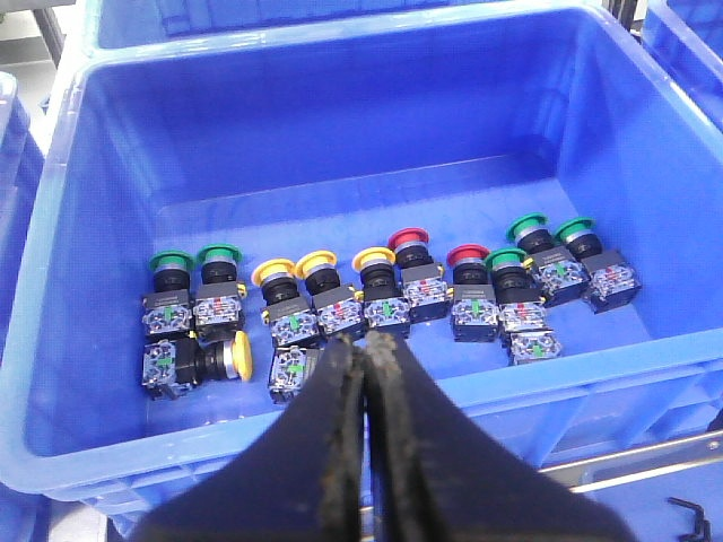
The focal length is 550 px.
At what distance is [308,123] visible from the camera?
50.2 cm

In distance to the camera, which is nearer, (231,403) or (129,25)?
(231,403)

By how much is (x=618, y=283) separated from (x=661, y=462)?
133 millimetres

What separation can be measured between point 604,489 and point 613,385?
14.7 centimetres

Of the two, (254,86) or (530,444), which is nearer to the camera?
(530,444)

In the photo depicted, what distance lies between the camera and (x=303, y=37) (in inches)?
17.42

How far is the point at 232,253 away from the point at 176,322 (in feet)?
0.254

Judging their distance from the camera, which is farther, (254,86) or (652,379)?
(254,86)

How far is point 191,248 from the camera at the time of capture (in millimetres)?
512

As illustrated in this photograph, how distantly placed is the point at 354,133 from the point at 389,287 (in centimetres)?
15.9

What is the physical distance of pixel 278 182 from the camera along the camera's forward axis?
21.69 inches

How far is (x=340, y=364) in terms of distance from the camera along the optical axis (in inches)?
3.99

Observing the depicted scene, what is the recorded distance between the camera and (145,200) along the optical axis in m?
0.510

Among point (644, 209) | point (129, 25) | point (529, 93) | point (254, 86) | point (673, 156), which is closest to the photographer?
point (673, 156)

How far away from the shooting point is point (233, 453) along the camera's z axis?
0.240 m

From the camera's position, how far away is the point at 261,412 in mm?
413

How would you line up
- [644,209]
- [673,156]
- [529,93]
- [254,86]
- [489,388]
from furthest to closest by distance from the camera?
[529,93] → [254,86] → [644,209] → [673,156] → [489,388]

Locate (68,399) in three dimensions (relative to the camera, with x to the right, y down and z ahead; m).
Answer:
(-0.157, 0.082, 0.298)

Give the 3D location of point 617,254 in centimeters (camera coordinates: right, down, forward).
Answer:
(21.1, 0.7, 46.1)

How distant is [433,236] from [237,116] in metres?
0.206

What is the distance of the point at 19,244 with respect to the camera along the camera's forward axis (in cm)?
36.4

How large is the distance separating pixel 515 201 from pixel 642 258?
135mm

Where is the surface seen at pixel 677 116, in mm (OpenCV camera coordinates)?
(212, -87, 377)
